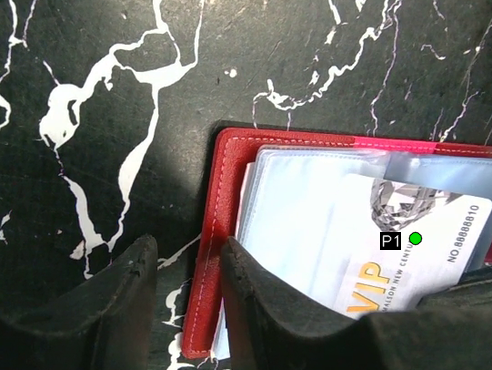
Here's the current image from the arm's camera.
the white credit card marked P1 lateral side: right
